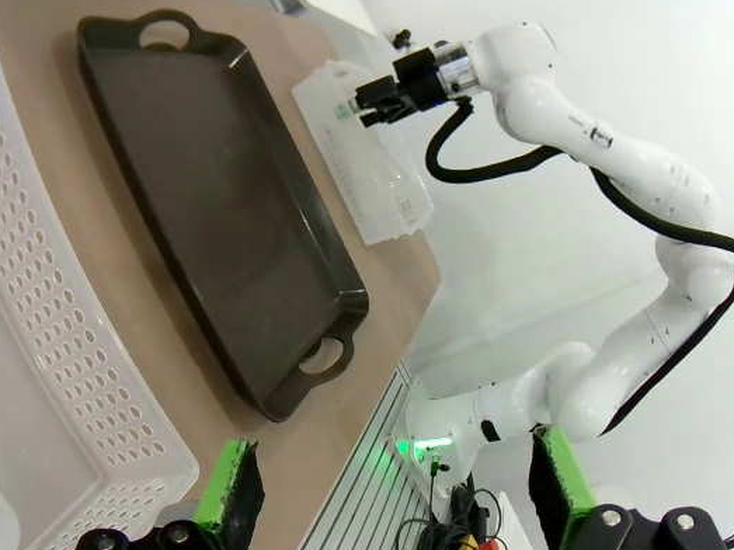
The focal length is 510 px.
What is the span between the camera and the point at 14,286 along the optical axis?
246 millimetres

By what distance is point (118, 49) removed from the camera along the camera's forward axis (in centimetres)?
41.1

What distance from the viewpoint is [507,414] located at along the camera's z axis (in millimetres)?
924

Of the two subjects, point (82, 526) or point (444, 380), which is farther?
point (444, 380)

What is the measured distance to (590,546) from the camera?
0.271ft

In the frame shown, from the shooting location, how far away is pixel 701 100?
1.285m

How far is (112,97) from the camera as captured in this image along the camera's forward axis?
1.286ft

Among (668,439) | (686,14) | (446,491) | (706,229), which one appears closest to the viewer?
(706,229)

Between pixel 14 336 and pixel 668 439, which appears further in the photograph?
pixel 668 439

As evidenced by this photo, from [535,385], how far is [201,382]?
0.717m

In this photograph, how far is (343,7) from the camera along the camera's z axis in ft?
3.959

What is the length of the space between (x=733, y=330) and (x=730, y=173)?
0.524 m

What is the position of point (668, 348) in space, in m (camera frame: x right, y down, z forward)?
(0.508, 0.120, 0.750)

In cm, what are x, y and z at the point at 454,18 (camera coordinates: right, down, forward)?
(26.5, -79.5, 143.0)

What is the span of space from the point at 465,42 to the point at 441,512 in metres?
0.904

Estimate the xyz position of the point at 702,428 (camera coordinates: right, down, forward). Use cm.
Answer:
(122.5, 55.1, 151.9)

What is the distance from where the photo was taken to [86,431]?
0.890 feet

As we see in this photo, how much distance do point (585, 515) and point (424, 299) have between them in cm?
85.0

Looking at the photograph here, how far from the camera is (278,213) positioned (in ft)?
1.904

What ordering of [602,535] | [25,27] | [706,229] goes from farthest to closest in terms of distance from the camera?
1. [706,229]
2. [25,27]
3. [602,535]

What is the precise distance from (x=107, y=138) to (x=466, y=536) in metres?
0.978

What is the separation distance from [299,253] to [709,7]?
1.499 metres

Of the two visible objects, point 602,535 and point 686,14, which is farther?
point 686,14
